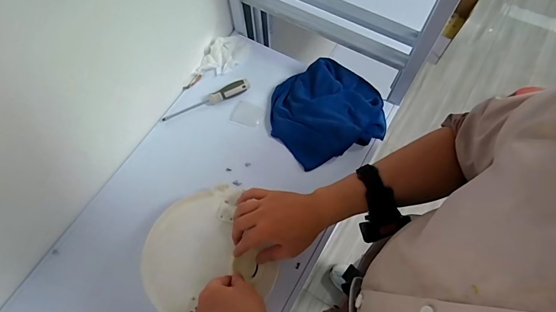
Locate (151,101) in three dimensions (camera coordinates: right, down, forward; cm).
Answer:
(-30.8, -13.3, 80.7)

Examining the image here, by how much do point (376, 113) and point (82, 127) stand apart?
65.1 cm

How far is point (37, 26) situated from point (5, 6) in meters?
0.054

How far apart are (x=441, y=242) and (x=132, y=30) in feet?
2.321

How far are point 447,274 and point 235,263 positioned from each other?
32.8cm

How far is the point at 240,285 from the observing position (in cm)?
44.8

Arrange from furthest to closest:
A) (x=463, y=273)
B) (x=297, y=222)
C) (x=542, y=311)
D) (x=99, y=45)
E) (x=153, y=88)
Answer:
(x=153, y=88)
(x=99, y=45)
(x=297, y=222)
(x=463, y=273)
(x=542, y=311)

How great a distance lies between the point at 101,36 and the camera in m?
0.698

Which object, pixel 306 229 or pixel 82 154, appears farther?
pixel 82 154

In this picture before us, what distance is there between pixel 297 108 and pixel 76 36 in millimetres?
484

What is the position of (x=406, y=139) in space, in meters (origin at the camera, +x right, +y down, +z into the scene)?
(0.656, -0.085, 1.689)

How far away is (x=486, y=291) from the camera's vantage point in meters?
0.222

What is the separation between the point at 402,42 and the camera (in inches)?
24.36

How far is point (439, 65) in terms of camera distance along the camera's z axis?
1.959 m

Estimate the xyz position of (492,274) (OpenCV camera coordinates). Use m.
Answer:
(0.143, 0.079, 0.220)

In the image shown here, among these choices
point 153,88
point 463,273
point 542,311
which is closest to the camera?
point 542,311

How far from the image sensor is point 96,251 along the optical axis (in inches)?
23.76

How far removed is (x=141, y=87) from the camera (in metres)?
0.783

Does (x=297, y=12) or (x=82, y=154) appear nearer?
(x=297, y=12)

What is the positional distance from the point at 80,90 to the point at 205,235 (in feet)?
1.523

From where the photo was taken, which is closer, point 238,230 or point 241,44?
point 238,230

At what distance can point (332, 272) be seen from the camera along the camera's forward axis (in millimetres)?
1422

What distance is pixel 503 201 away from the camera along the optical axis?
243 millimetres
